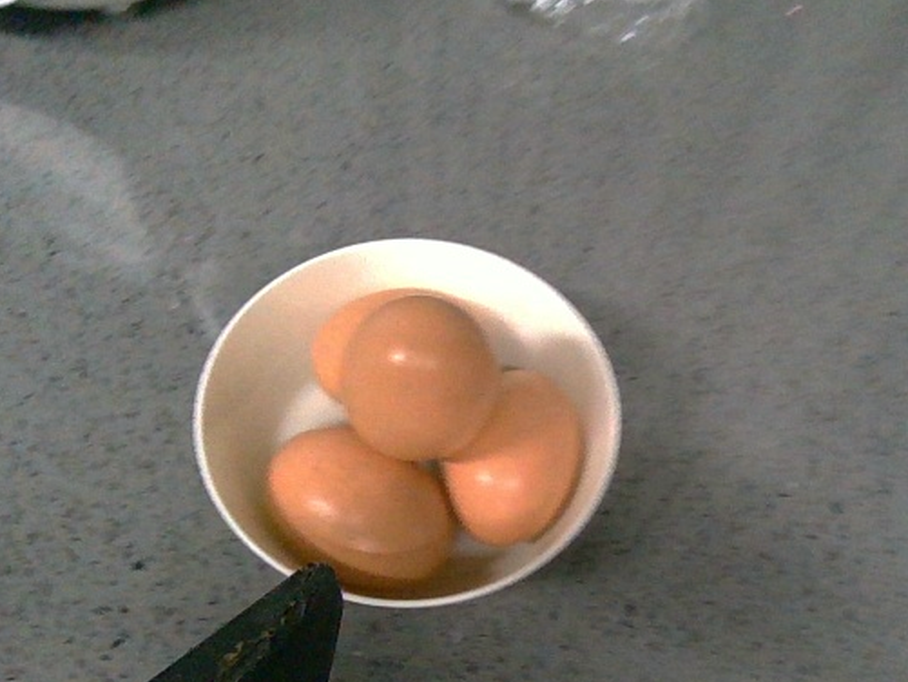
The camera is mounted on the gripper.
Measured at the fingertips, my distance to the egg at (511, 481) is 4.4in.
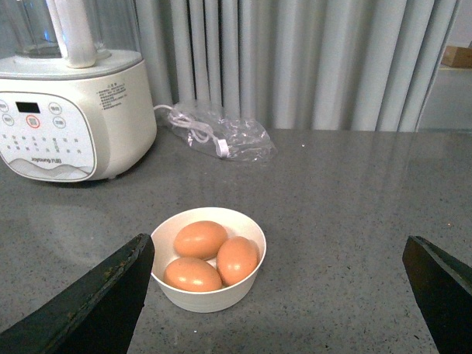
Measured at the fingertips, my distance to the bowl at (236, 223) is 10.0in.
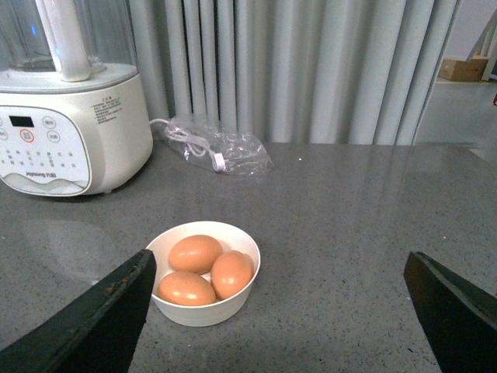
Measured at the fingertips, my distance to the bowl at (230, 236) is 10.0in.
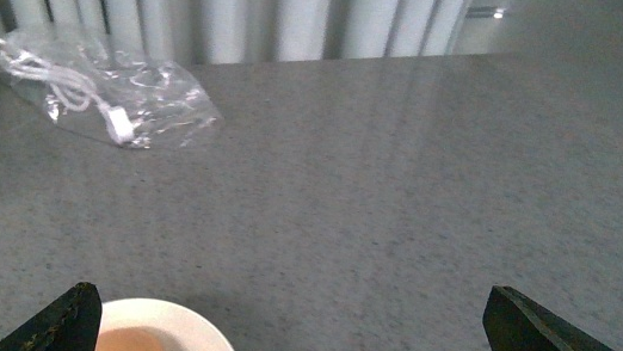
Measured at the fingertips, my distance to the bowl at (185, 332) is 7.3in.
